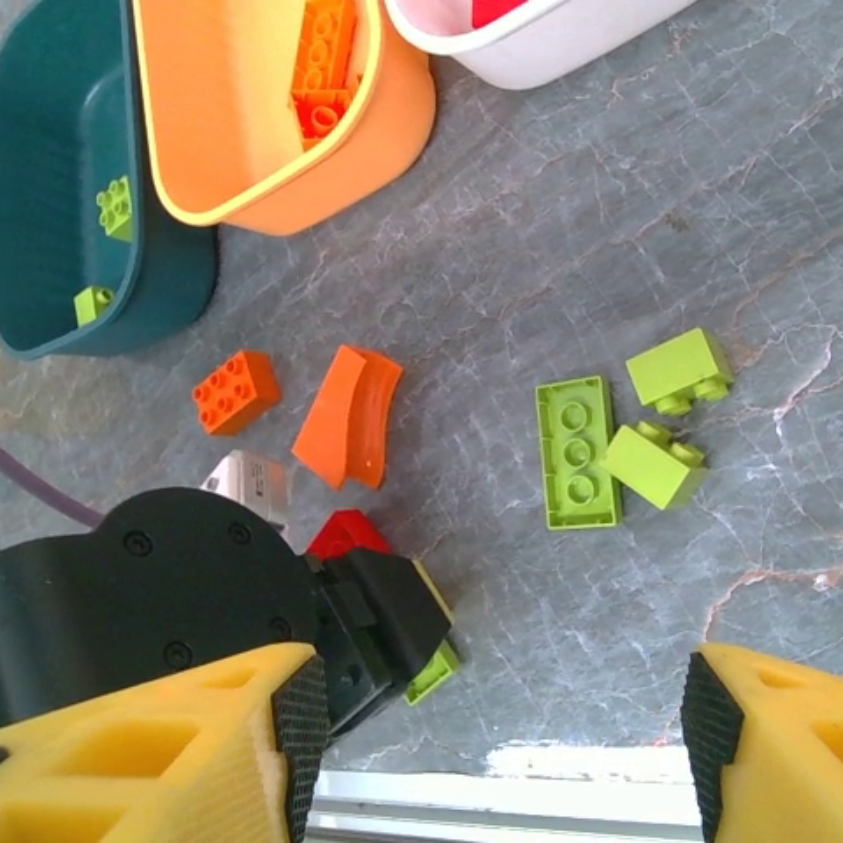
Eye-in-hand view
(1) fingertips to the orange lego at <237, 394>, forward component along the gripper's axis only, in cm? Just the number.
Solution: 29.1
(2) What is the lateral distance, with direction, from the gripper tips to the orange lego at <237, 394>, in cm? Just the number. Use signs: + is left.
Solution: +15.2
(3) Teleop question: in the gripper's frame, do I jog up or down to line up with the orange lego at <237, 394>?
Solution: down
